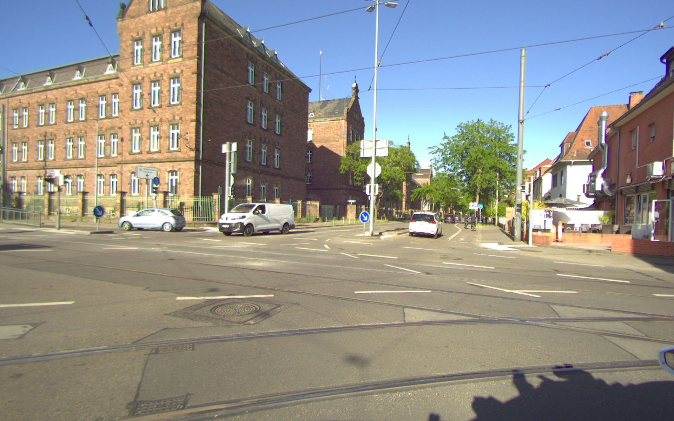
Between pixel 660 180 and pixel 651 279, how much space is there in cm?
1241

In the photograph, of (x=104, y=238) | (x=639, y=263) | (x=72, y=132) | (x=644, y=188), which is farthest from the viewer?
(x=72, y=132)

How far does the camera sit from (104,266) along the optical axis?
27.7ft

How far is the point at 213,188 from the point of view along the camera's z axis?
30.9 meters

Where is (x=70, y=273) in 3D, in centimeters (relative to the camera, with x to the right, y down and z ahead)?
(-576, 125, 739)

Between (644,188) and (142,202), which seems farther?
(142,202)

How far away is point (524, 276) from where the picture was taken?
842cm

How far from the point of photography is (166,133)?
28687 mm

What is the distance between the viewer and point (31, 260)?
8987 mm

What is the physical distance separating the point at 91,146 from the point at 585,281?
1653 inches

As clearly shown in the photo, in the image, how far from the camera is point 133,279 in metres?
7.12

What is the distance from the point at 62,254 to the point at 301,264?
734cm

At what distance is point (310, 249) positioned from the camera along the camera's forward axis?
1283 centimetres

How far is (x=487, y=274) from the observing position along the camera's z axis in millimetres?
8613

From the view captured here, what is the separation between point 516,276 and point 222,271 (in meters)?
7.07

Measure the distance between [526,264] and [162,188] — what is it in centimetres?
2879

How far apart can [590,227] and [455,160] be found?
32.2 m

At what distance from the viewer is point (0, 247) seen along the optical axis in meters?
11.7

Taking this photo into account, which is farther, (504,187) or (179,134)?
(504,187)

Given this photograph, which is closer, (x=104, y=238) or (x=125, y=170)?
(x=104, y=238)

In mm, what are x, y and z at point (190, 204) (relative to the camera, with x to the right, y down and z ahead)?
(-12310, -679, 28568)

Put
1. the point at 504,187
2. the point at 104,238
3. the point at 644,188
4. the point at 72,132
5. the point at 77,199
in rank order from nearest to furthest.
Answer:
the point at 104,238 → the point at 644,188 → the point at 77,199 → the point at 72,132 → the point at 504,187

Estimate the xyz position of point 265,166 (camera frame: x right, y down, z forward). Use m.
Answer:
(-8.18, -4.91, 38.26)
